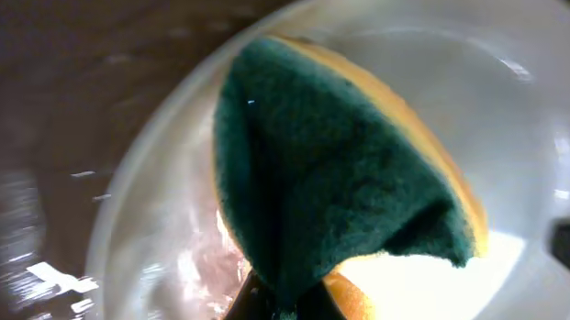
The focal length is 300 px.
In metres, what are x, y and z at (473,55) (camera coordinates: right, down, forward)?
(0.066, -0.037, 0.103)

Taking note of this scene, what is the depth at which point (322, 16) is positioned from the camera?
8.8 centimetres

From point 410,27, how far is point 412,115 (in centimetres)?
2.8

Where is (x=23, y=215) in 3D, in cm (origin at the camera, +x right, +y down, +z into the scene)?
(-7.6, 1.6, 8.7)

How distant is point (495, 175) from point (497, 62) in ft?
0.15

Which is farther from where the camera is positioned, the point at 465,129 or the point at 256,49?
the point at 465,129

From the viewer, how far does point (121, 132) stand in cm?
8.6

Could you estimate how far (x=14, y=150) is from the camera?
0.266 feet

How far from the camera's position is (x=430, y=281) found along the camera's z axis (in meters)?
0.13

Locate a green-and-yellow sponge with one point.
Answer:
(342, 181)

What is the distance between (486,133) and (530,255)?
0.234ft

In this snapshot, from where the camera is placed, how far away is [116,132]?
0.280 ft

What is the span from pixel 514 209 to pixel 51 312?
18.2cm

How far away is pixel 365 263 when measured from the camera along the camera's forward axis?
0.12 m

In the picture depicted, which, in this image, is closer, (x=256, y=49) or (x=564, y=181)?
(x=256, y=49)

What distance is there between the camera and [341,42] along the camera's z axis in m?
0.09

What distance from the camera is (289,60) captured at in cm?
8.4
